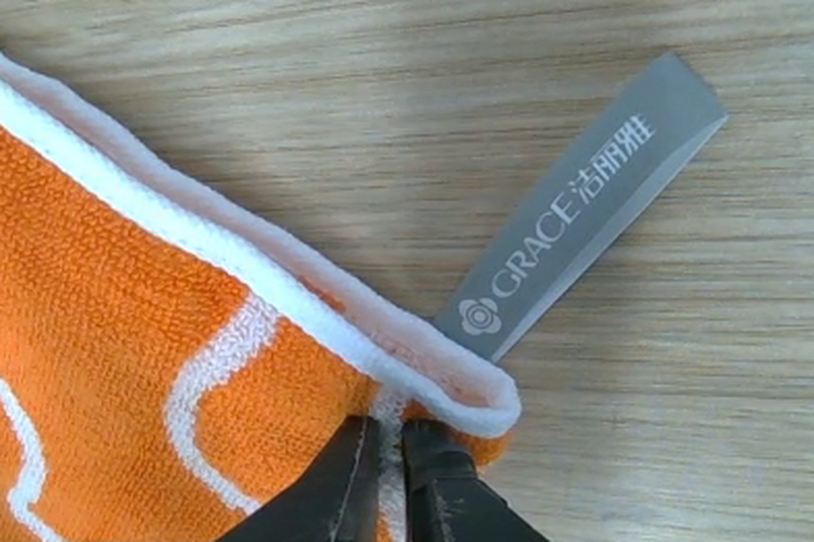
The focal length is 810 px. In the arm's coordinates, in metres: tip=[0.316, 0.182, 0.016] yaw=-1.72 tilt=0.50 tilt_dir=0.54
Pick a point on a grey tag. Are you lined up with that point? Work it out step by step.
Grey tag: pixel (665, 114)
Going straight down, the gripper lands at: (389, 438)
Offset right in the picture ≈ 0.039 m
Offset up in the picture ≈ 0.062 m
Picture right, in the arm's axes = (cos(yaw), sin(yaw)) = (cos(-1.72), sin(-1.72)) = (-0.149, -0.989)
Picture up, in the arm's axes = (-sin(yaw), cos(yaw)) = (0.989, -0.149)
Move = offset right × picture right + offset up × picture up = 0.039 × (-0.149, -0.989) + 0.062 × (0.989, -0.149) = (0.056, -0.048) m
New position = tip + move = (0.316, 0.182) + (0.056, -0.048) = (0.372, 0.134) m
Length of the move = √(0.056² + (-0.048)²) = 0.074 m
Lined up (within 0.02 m)? 0.074 ≥ 0.02, so no
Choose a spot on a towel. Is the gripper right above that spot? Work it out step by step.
Towel: pixel (17, 336)
Going straight down, the gripper lands at: (389, 438)
Offset right in the picture ≈ -0.070 m
Offset up in the picture ≈ 0.015 m
Picture right, in the arm's axes = (cos(yaw), sin(yaw)) = (cos(-1.72), sin(-1.72)) = (-0.149, -0.989)
Picture up, in the arm's axes = (-sin(yaw), cos(yaw)) = (0.989, -0.149)
Move = offset right × picture right + offset up × picture up = -0.070 × (-0.149, -0.989) + 0.015 × (0.989, -0.149) = (0.025, 0.067) m
New position = tip + move = (0.316, 0.182) + (0.025, 0.067) = (0.341, 0.249) m
Length of the move = √(0.025² + 0.067²) = 0.072 m
Lined up (within 0.02 m)? 0.072 ≥ 0.02, so no
